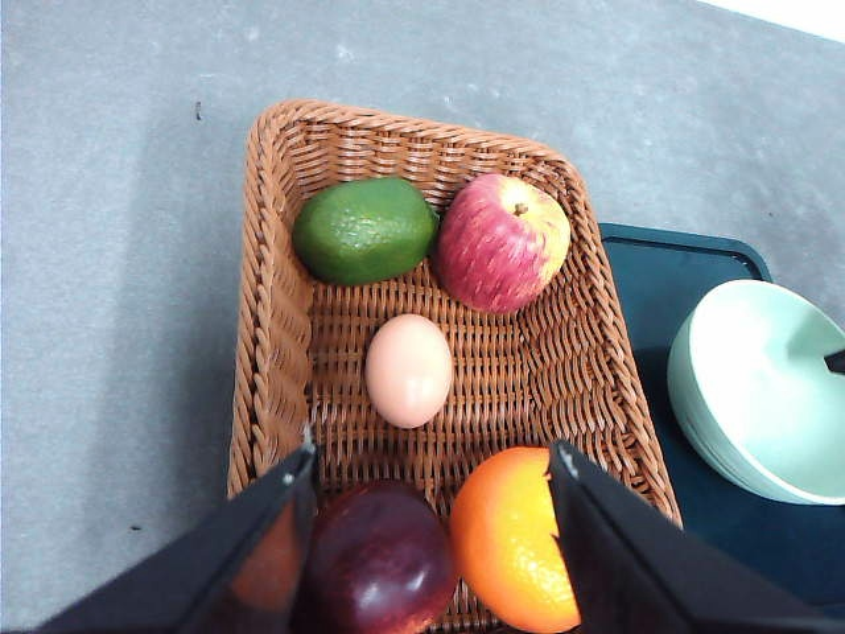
I'd like the distance from the camera to the red-yellow apple. (Unit: millimeters) Number only.

308

Width across the egg, please. (Unit: millimeters) Number only.

44

Does the red-yellow apple have a width larger than 50 mm? (yes/no)

Yes

Please tell me the depth of the dark red plum as seen from the camera. (Unit: millimeters) Number only.

223

Taking depth into account, what's the distance between the red-yellow apple at x=502, y=241 and the wicker basket at x=271, y=304? (Unit: millimeters) Number only.

120

